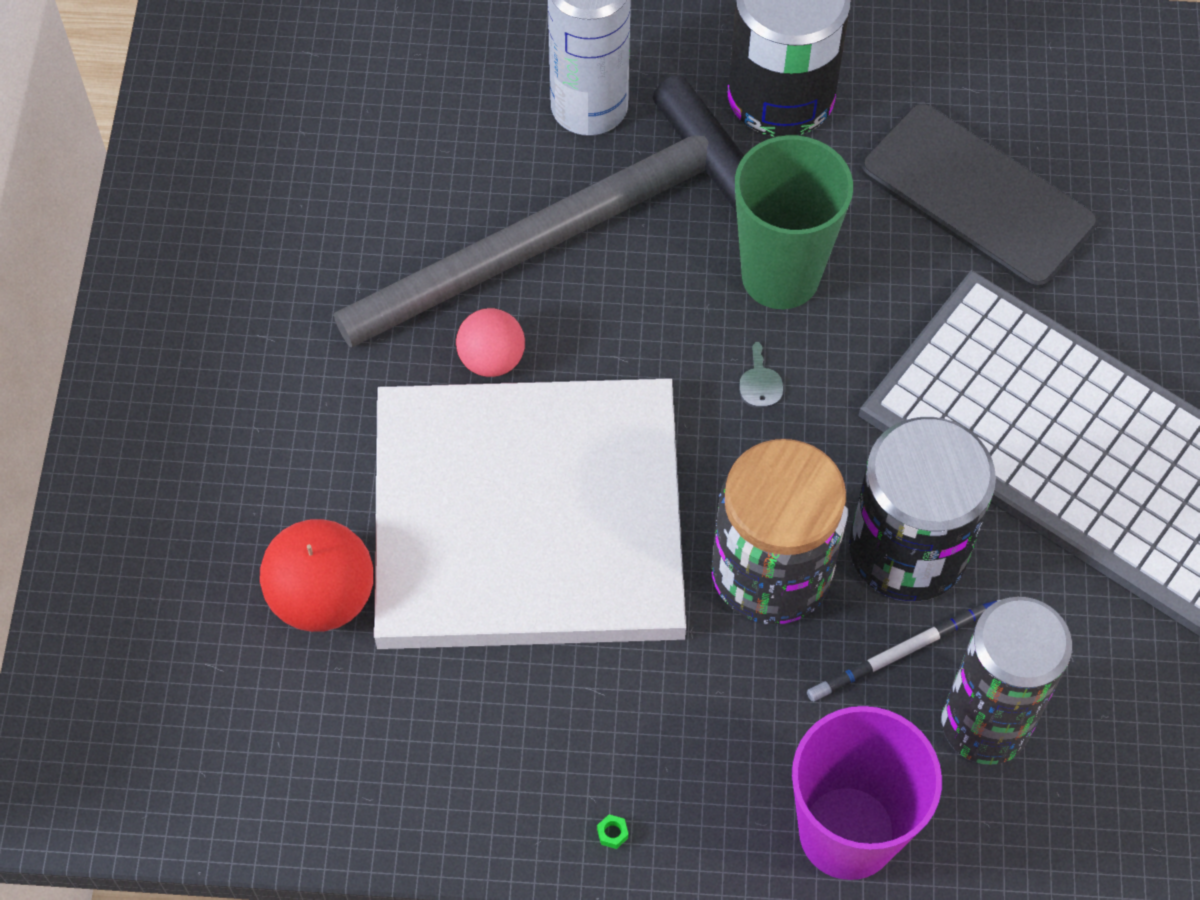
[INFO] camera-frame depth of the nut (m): 1.27
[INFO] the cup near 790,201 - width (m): 0.06
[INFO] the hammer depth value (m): 1.44
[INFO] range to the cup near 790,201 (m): 1.42
